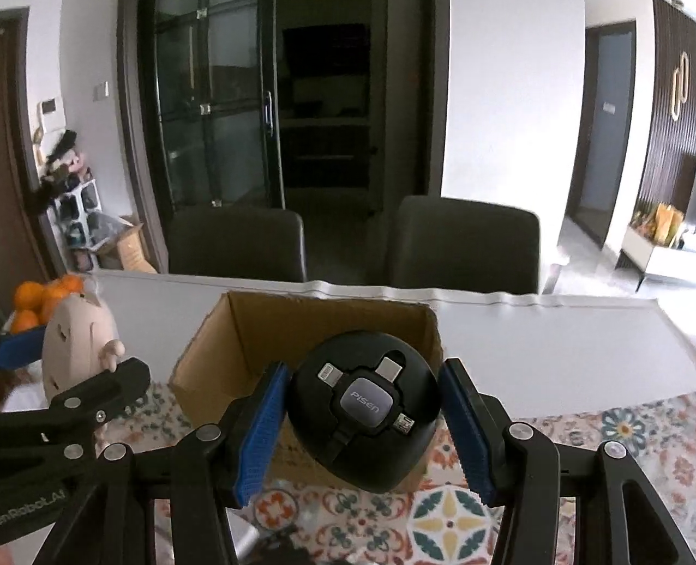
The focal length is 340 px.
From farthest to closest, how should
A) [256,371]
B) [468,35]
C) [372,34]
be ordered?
1. [372,34]
2. [468,35]
3. [256,371]

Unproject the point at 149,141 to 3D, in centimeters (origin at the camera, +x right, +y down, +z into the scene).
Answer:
(-106.9, -74.9, 145.8)

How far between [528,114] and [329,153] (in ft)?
7.500

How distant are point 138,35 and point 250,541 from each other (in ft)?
6.608

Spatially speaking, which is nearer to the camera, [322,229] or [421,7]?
[421,7]

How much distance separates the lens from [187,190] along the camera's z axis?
5.360 feet

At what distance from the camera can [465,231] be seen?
76.0cm

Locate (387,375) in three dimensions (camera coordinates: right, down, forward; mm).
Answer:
(13, 31, 108)

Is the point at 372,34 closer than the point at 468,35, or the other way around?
the point at 468,35

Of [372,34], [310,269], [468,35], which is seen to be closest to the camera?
[468,35]

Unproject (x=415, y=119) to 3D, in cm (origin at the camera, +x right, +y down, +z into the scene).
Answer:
(30.4, -74.8, 138.6)

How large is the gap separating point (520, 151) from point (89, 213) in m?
2.243

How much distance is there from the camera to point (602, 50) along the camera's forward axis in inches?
81.32

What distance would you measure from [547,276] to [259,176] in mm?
1687

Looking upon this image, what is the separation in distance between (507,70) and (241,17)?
117.3 cm

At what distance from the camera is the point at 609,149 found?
98.24 inches

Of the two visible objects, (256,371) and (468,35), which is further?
(468,35)

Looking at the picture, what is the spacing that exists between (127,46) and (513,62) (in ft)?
5.908

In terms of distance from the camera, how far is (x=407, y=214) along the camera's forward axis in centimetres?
78.5

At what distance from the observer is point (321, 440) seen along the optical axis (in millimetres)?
102

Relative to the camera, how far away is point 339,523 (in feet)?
0.925

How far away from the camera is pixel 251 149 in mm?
1468

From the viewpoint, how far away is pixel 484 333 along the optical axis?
52.8 centimetres
